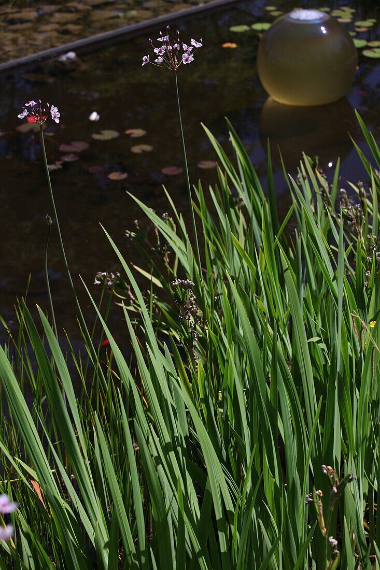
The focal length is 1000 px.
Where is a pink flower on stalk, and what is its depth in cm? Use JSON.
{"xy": [172, 52], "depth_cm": 177.0}
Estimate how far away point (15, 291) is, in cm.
253.9
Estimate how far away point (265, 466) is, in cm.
152.3
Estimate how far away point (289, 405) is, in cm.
157.2
